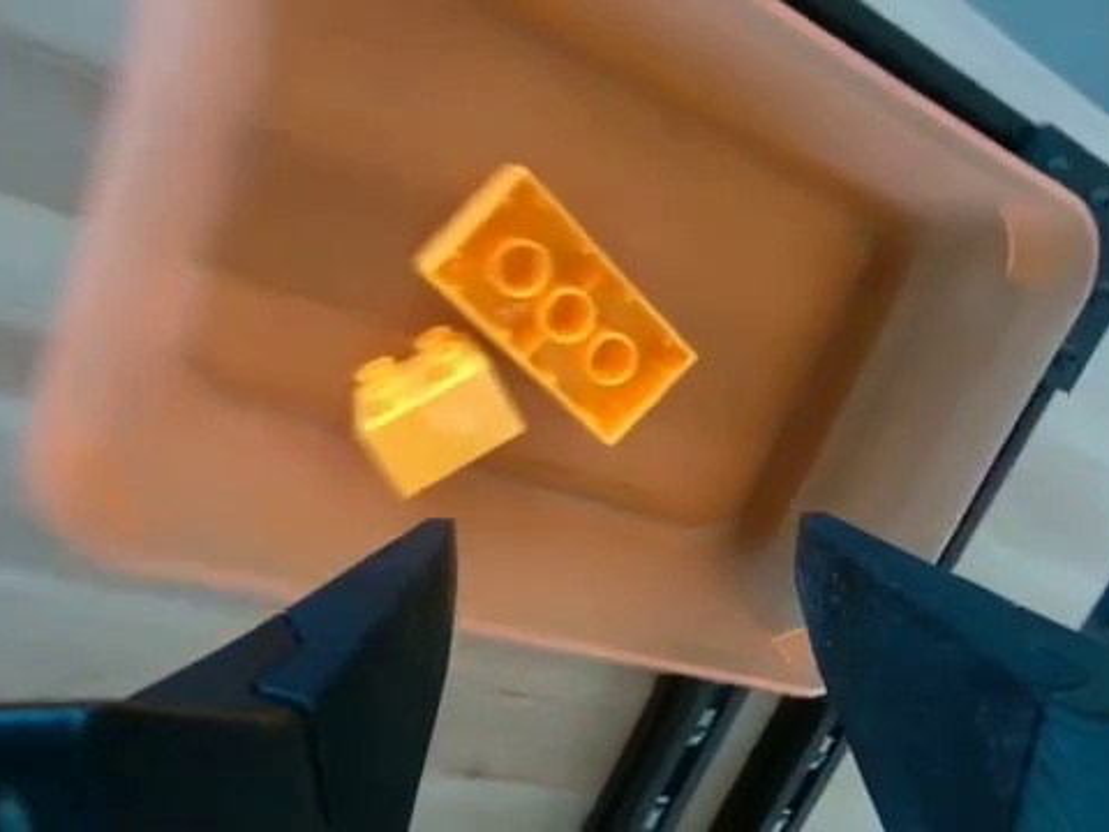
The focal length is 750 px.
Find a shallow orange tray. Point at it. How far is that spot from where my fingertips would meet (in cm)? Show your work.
Where the fingertips would meet: pixel (639, 546), depth: about 10.9 cm
Shallow orange tray: pixel (920, 209), depth: about 19.9 cm
Ahead = object depth - fingertip depth = 19.9 - 10.9 = 9.0 cm
Right of the fingertips: about 8.4 cm
Down from the fingertips: about -7.4 cm
Straight-line distance = sqrt(ahead^2 + right^2 + down^2) = sqrt(9.0^2 + 8.4^2 + (-7.4)^2) = 14.4 cm
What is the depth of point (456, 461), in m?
0.176
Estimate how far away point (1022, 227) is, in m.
0.175
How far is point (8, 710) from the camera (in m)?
0.036
